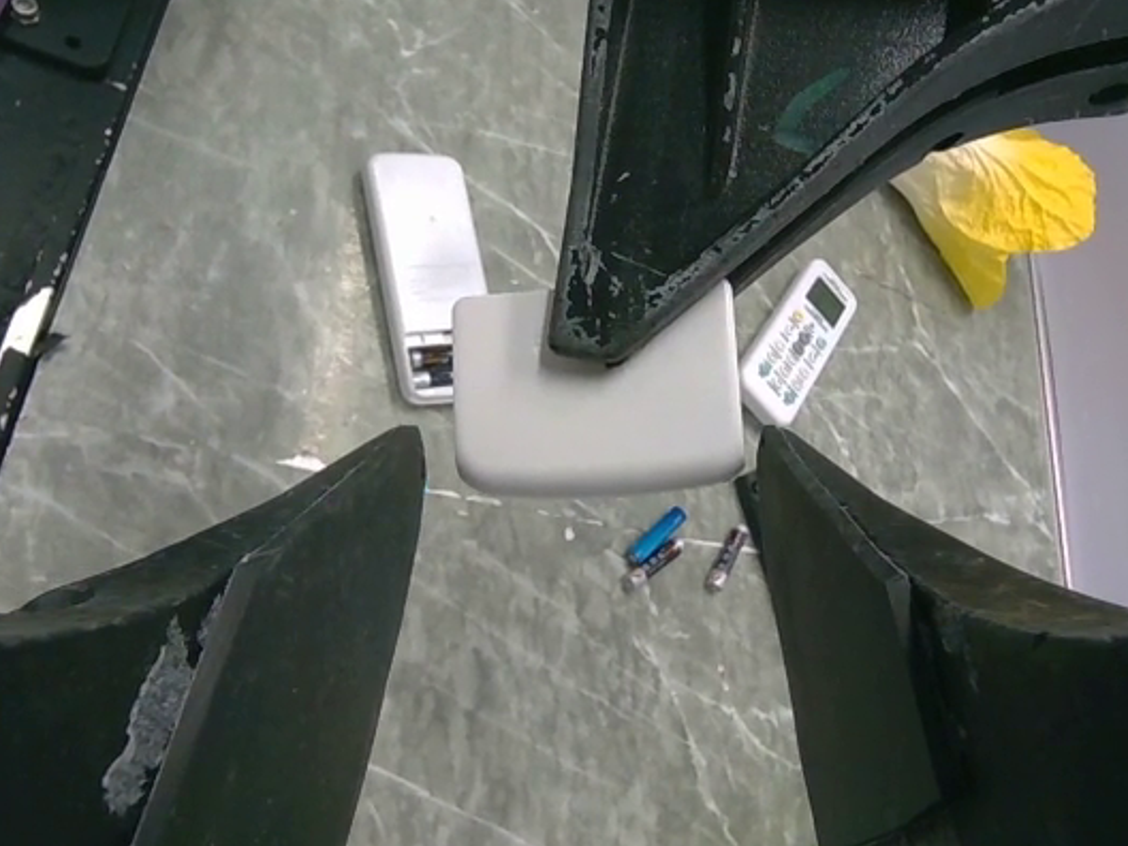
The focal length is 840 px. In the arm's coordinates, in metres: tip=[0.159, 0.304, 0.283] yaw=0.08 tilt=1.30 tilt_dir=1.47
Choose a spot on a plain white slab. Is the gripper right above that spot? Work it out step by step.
Plain white slab: pixel (545, 426)
Going straight down, the gripper lands at: (585, 452)
Offset right in the picture: about -0.011 m
Offset up in the picture: about 0.002 m
Picture right, in the arm's axes = (cos(yaw), sin(yaw)) = (cos(0.08), sin(0.08)) = (0.997, 0.080)
Picture up, in the arm's axes = (-sin(yaw), cos(yaw)) = (-0.080, 0.997)
Move = offset right * picture right + offset up * picture up = -0.011 * (0.997, 0.080) + 0.002 * (-0.080, 0.997) = (-0.011, 0.001) m
Goal = tip + move = (0.159, 0.304) + (-0.011, 0.001) = (0.148, 0.305) m
Distance to move = sqrt((-0.011)^2 + 0.001^2) = 0.011 m
Lined up (within 0.02 m)? 0.011 < 0.02, so yes
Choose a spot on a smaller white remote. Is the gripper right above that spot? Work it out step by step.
Smaller white remote: pixel (787, 357)
Going straight down, the gripper lands at: (585, 452)
Offset right in the picture: about 0.290 m
Offset up in the picture: about 0.154 m
Picture right, in the arm's axes = (cos(yaw), sin(yaw)) = (cos(0.08), sin(0.08)) = (0.997, 0.080)
Picture up, in the arm's axes = (-sin(yaw), cos(yaw)) = (-0.080, 0.997)
Move = offset right * picture right + offset up * picture up = 0.290 * (0.997, 0.080) + 0.154 * (-0.080, 0.997) = (0.277, 0.177) m
Goal = tip + move = (0.159, 0.304) + (0.277, 0.177) = (0.436, 0.481) m
Distance to move = sqrt(0.277^2 + 0.177^2) = 0.329 m
Lined up (within 0.02 m)? 0.329 >= 0.02, so no
